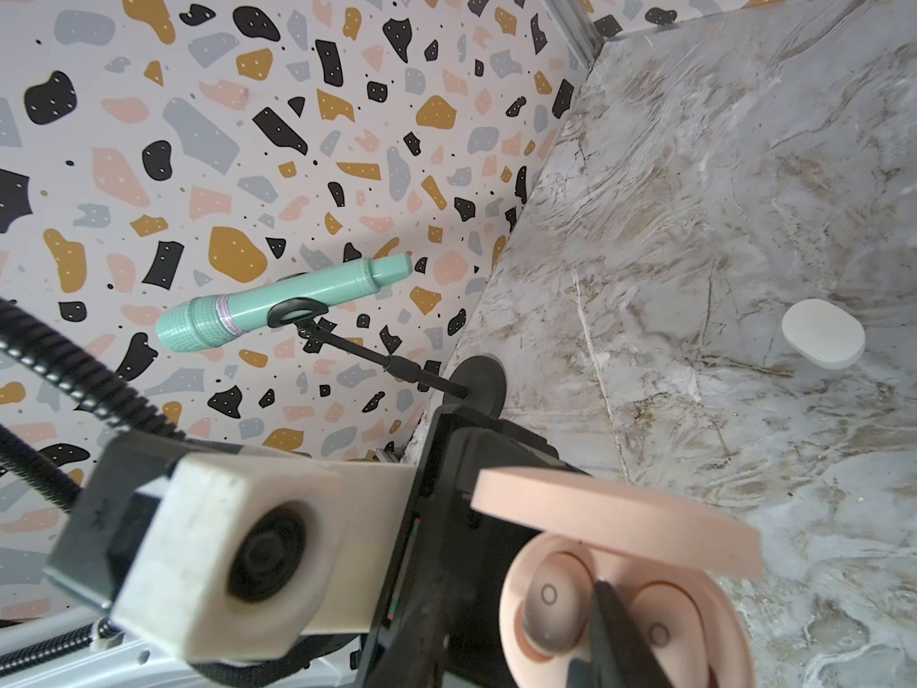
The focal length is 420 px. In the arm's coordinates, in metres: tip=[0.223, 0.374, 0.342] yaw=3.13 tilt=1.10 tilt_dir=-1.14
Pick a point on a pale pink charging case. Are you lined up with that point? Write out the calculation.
Pale pink charging case: at (614, 515)
Where the gripper would land if it went straight down: (540, 605)
Offset right in the picture ≈ 0.035 m
Offset up in the picture ≈ 0.012 m
Picture right, in the arm's axes = (cos(yaw), sin(yaw)) = (cos(3.13), sin(3.13)) = (-1.000, 0.012)
Picture up, in the arm's axes = (-sin(yaw), cos(yaw)) = (-0.012, -1.000)
Move = offset right · picture right + offset up · picture up = 0.035 · (-1.000, 0.012) + 0.012 · (-0.012, -1.000) = (-0.035, -0.012) m
Goal = tip + move = (0.223, 0.374) + (-0.035, -0.012) = (0.188, 0.362) m
Length of the move = √((-0.035)² + (-0.012)²) = 0.037 m
Lined up (within 0.02 m)? 0.037 ≥ 0.02, so no
